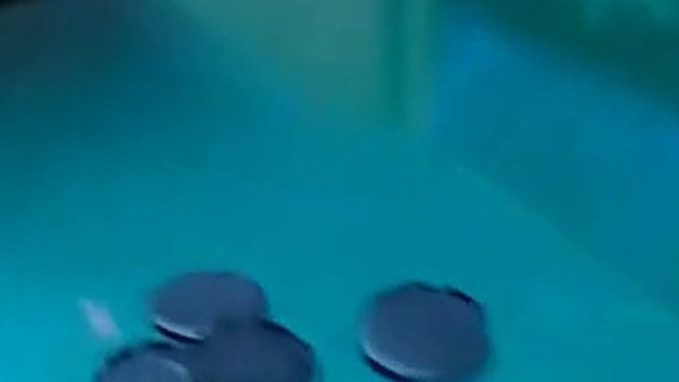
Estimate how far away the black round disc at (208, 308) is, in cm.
51.3
